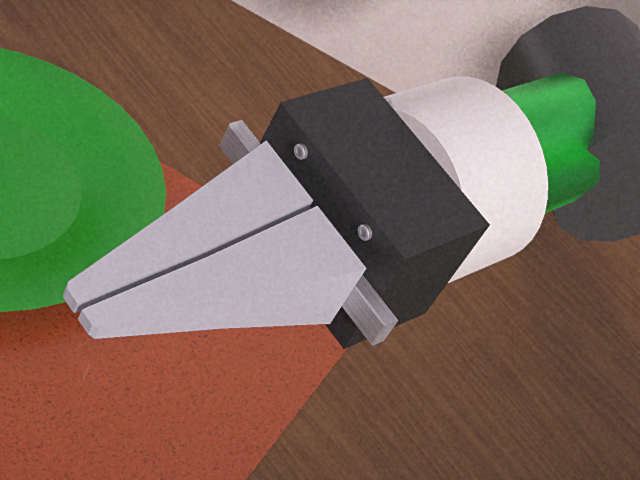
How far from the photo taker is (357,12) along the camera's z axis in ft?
2.808

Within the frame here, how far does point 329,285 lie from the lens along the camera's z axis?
16.84 inches

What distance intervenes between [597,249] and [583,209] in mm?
301

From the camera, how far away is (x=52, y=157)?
0.739 meters

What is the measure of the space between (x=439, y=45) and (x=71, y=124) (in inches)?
8.91

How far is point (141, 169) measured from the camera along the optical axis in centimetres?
73.9

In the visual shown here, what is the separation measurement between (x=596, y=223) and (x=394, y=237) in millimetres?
136

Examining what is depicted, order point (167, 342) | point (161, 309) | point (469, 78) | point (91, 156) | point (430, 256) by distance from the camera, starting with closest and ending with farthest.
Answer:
point (161, 309) → point (430, 256) → point (469, 78) → point (167, 342) → point (91, 156)

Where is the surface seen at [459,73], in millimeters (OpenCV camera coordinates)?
(82, -98, 846)

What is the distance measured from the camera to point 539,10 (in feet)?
2.627

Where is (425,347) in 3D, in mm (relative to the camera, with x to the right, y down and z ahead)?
(54, 55, 726)

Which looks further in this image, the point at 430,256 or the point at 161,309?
the point at 430,256

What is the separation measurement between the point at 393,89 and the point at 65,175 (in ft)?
0.763

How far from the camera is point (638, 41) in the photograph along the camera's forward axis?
0.541m

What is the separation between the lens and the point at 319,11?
868 millimetres

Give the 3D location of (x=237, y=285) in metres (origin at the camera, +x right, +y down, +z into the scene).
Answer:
(-0.024, 0.013, 0.414)

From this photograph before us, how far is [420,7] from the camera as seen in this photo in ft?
2.738

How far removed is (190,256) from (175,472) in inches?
9.17

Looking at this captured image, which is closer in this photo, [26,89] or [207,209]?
[207,209]

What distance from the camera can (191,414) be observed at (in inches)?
25.65

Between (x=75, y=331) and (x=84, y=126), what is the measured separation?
5.30 inches

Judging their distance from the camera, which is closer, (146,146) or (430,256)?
(430,256)

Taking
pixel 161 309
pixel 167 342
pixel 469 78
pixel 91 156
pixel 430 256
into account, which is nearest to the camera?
pixel 161 309
